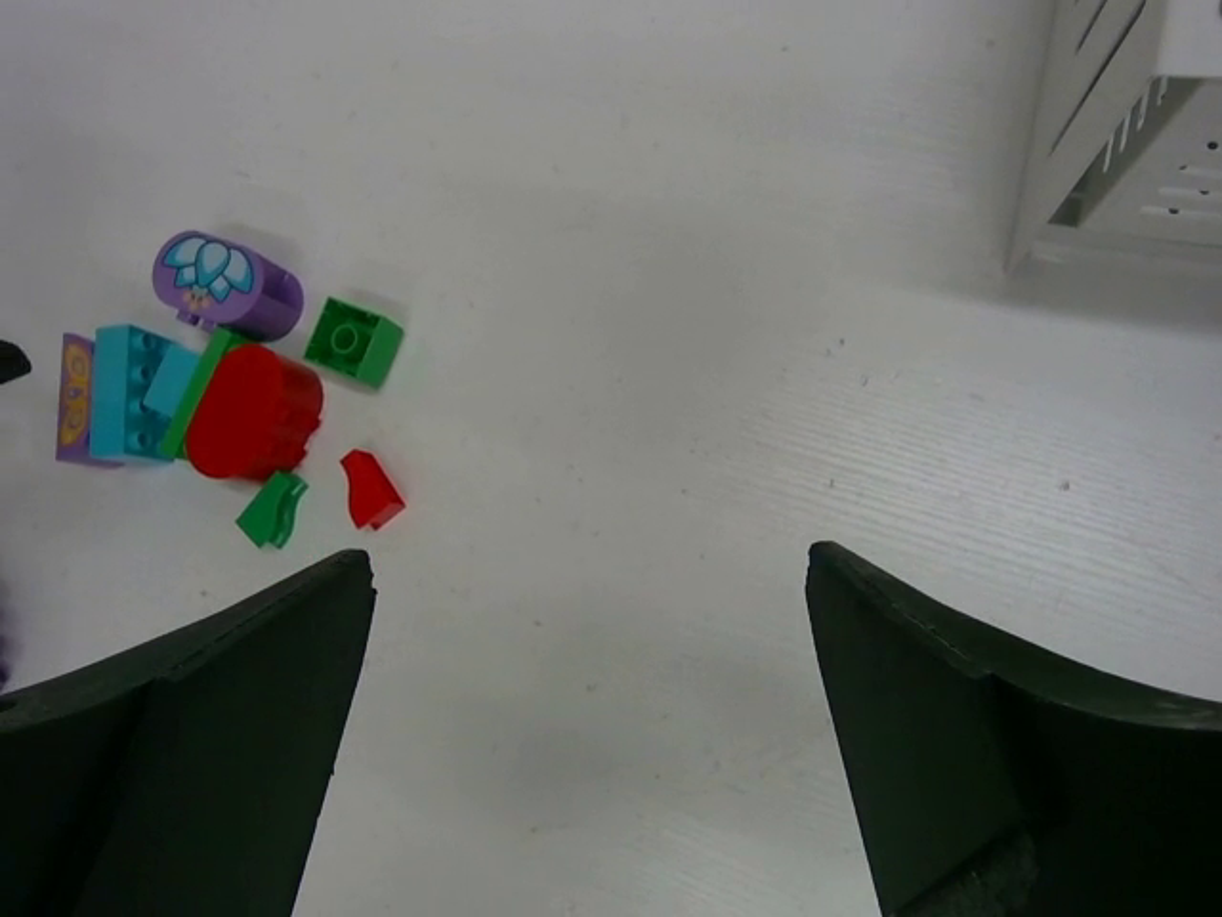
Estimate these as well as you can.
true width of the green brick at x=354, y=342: 37 mm
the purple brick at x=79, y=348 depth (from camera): 360 mm
